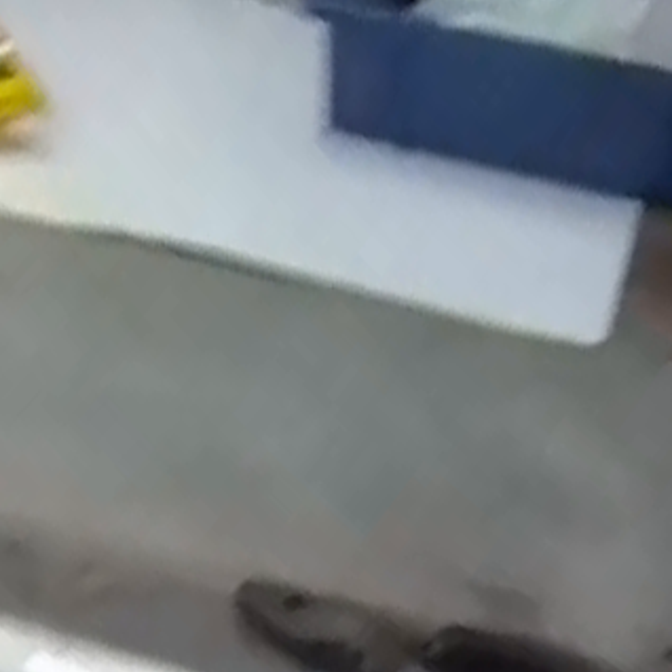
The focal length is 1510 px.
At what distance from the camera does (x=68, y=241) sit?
688mm

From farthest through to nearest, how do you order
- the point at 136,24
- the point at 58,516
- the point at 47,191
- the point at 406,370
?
the point at 136,24
the point at 47,191
the point at 406,370
the point at 58,516

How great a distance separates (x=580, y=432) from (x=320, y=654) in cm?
15.4

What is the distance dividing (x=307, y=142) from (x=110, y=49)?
186 millimetres

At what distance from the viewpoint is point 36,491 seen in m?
0.57

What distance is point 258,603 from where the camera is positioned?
0.49 metres

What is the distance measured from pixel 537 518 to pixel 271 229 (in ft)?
2.18

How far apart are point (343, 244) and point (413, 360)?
52.5cm

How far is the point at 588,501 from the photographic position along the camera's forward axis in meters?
0.56

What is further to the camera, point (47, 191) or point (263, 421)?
point (47, 191)

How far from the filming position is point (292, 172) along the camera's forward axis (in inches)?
44.68

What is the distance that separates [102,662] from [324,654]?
0.07 meters

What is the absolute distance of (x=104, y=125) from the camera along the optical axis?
1.23 meters

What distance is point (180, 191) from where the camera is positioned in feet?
4.01

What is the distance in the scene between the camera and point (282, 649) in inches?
18.89

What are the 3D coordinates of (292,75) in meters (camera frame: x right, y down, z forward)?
(-0.029, -0.177, 1.061)

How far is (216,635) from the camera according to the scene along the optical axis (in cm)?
48.6

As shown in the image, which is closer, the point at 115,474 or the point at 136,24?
the point at 115,474

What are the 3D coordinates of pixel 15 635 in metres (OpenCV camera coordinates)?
(-0.101, 0.094, 0.476)

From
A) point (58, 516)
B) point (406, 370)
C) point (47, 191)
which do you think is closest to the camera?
point (58, 516)

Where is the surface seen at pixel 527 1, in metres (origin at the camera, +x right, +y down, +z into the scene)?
(0.122, -0.210, 0.978)

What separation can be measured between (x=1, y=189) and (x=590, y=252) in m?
0.32

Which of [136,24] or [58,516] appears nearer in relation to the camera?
[58,516]
